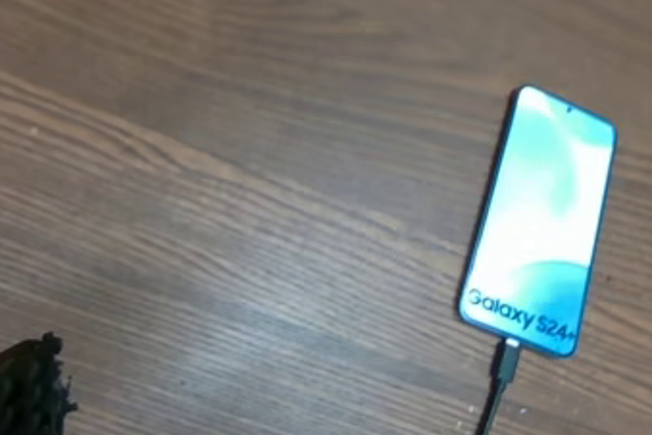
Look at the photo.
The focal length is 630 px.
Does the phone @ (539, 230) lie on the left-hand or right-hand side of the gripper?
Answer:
Compared with the jaws, the phone @ (539, 230) is off to the right.
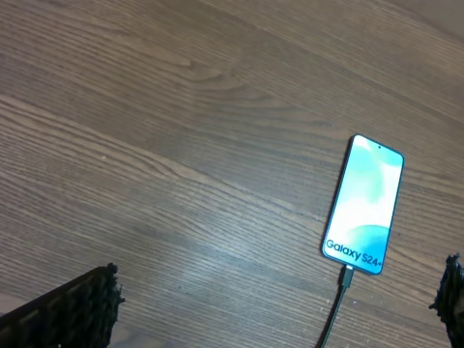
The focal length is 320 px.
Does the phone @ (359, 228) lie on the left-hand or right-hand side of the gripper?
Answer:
Compared with the jaws, the phone @ (359, 228) is off to the right.
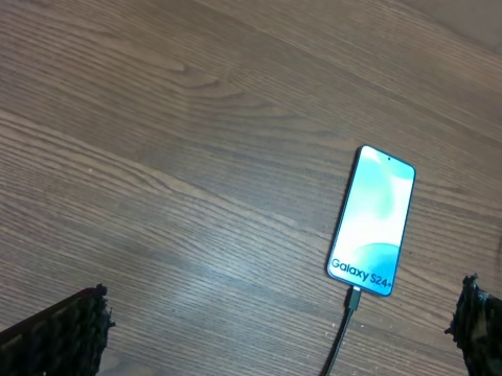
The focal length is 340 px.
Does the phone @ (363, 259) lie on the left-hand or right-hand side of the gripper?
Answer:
Compared with the jaws, the phone @ (363, 259) is off to the right.
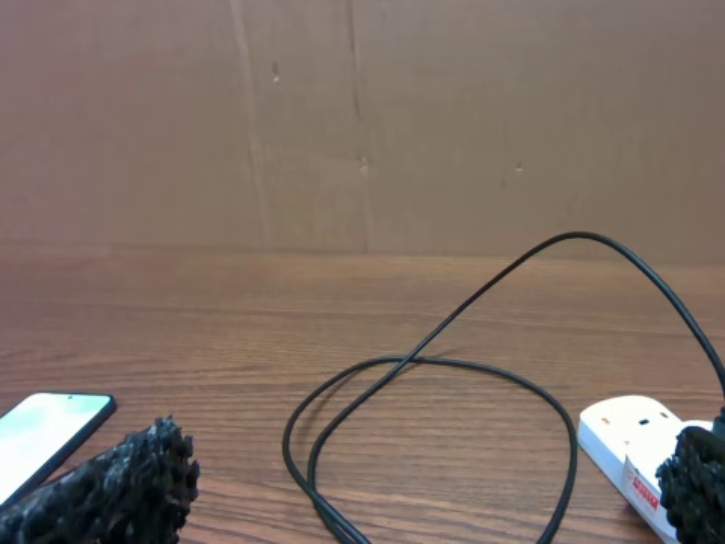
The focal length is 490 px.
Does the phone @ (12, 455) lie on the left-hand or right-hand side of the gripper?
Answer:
Compared with the jaws, the phone @ (12, 455) is off to the left.
